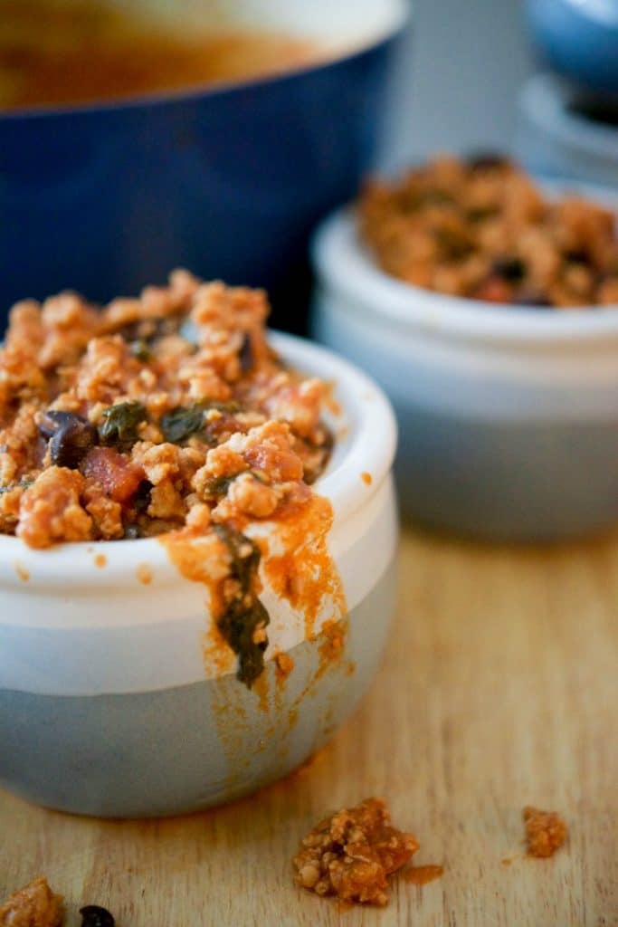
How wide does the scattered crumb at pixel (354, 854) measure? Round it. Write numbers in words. One inch
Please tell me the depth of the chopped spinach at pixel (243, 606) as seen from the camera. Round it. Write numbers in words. Fourteen inches
